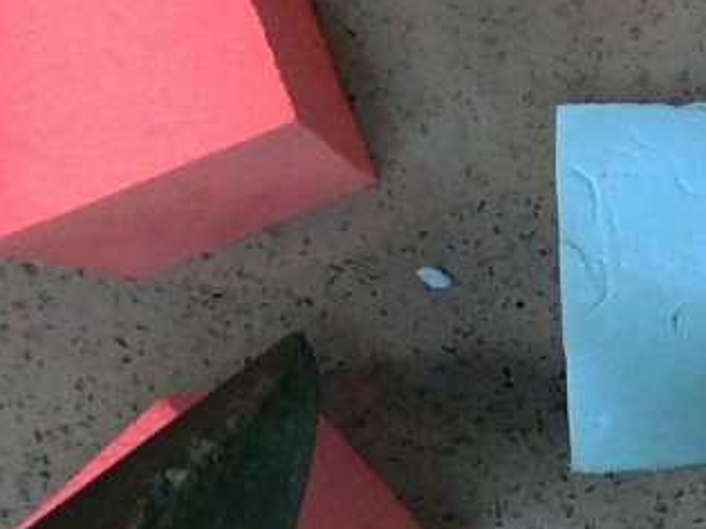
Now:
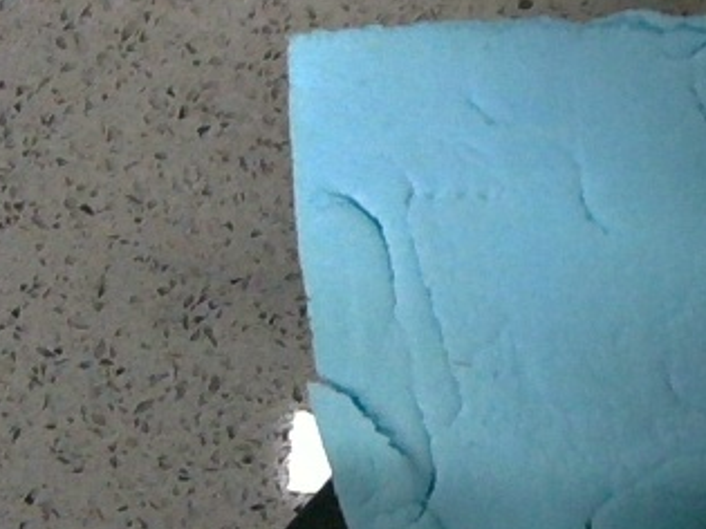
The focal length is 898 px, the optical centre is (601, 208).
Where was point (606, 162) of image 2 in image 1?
moved
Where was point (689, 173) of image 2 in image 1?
moved
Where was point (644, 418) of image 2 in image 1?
moved
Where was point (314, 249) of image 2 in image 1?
moved
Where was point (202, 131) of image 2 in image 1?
out of view
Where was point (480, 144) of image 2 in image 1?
moved
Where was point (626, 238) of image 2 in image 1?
moved
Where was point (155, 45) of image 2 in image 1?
out of view
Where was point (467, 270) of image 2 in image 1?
moved
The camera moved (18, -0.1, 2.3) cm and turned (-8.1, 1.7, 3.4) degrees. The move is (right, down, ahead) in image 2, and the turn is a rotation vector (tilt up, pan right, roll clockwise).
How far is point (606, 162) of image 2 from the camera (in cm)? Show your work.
Same point in image 1: it moved, so can't triangulate
Estimated depth ≈ 6.2 cm
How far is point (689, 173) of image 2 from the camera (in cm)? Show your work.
Same point in image 1: it moved, so can't triangulate
Estimated depth ≈ 6.2 cm
